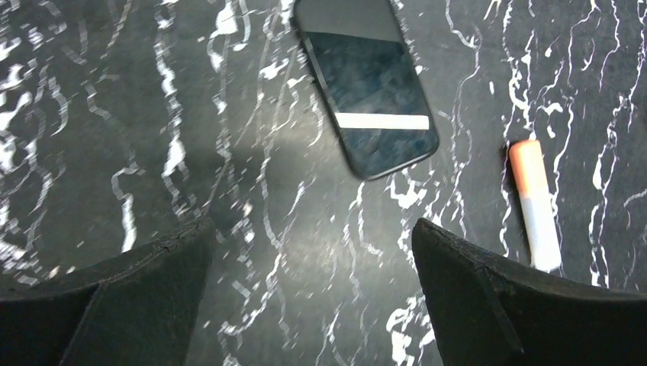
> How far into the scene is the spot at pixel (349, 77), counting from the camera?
25.2 centimeters
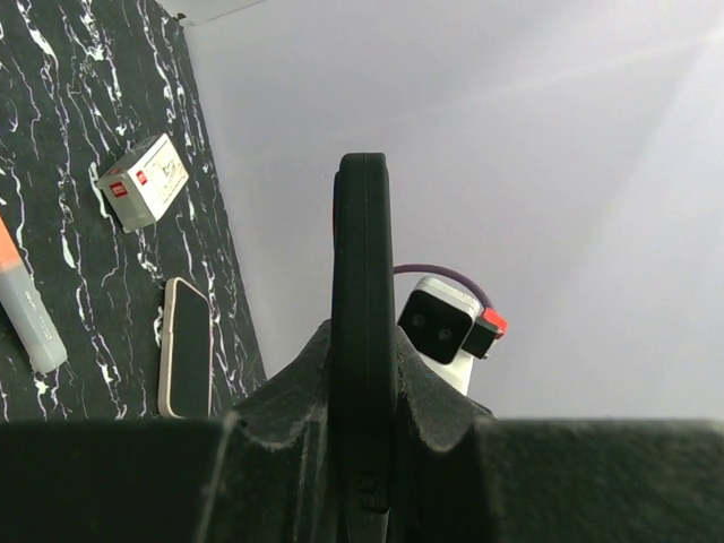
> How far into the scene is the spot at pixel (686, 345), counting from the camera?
67.4 centimeters
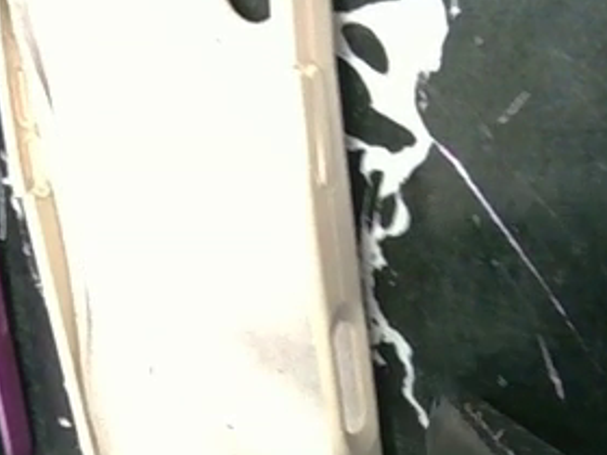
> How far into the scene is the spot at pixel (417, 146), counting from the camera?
14.3 centimeters
